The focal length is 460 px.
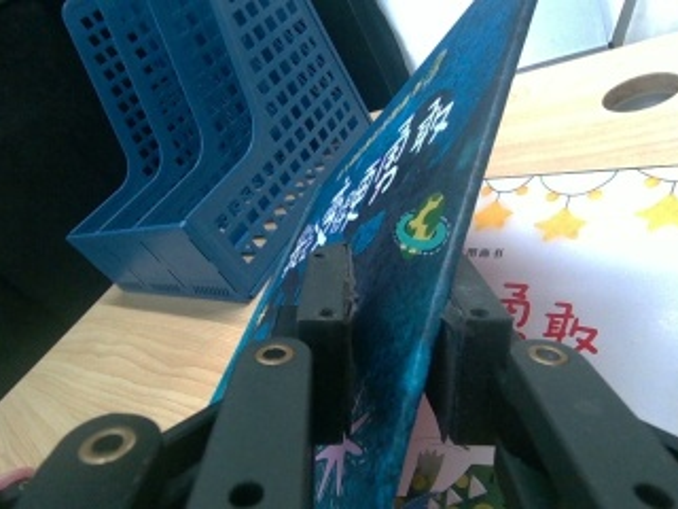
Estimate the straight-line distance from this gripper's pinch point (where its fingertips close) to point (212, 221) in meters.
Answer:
0.272

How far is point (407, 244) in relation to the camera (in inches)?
4.19

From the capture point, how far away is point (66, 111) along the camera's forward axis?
115.4cm

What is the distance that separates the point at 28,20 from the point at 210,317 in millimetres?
1109

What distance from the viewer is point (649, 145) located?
282 mm

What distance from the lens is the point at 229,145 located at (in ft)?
1.543

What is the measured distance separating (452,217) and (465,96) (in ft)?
0.179

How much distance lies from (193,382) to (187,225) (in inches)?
4.60

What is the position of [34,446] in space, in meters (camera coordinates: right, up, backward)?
(-0.260, -0.164, -0.393)

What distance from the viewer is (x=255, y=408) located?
2.39 inches

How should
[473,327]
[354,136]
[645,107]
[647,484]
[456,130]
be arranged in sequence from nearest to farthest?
[647,484] → [473,327] → [456,130] → [645,107] → [354,136]

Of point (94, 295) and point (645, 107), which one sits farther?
point (94, 295)

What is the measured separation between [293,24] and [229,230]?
204 millimetres

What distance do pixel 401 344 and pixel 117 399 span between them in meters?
0.368

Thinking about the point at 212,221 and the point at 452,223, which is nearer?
the point at 452,223

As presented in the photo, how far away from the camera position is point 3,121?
3.499 ft

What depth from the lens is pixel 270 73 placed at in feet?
1.324

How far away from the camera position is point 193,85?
0.439 meters

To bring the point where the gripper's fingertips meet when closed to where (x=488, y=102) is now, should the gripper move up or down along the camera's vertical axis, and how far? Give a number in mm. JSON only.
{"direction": "up", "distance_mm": 43}

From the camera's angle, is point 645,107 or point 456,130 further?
point 645,107

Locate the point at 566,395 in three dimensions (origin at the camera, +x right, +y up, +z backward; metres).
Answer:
(0.032, -0.020, -0.063)

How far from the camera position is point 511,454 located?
0.069 meters

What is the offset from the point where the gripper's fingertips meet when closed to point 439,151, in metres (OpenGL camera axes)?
(0.017, 0.036, -0.012)

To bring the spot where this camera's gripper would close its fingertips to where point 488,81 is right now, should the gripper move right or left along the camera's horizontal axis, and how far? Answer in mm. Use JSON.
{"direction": "right", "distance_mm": 26}

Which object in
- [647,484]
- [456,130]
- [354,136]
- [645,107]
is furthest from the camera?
[354,136]

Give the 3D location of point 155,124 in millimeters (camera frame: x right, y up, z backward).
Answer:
(-196, 140, -495)

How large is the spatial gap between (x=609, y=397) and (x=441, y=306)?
0.095ft
